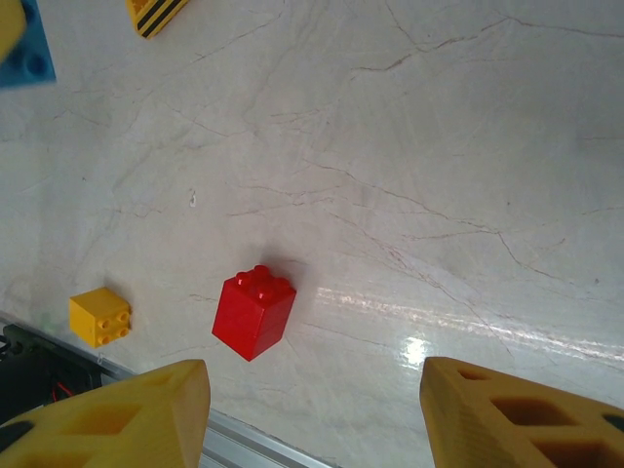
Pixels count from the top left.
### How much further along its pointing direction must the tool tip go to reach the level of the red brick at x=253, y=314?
Roughly 10.2 centimetres ahead of the tips.

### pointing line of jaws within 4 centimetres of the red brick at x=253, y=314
No

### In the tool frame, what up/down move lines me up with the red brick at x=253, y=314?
Shift 6.0 centimetres down.

